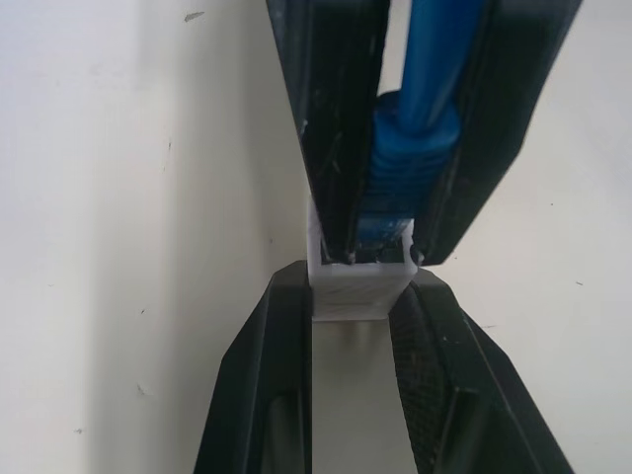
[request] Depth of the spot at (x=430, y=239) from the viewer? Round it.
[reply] 6 centimeters from the camera.
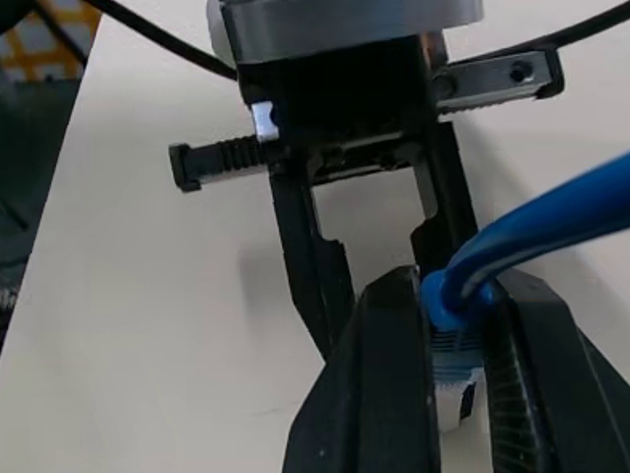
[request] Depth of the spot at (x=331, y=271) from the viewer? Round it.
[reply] 15 centimeters from the camera.
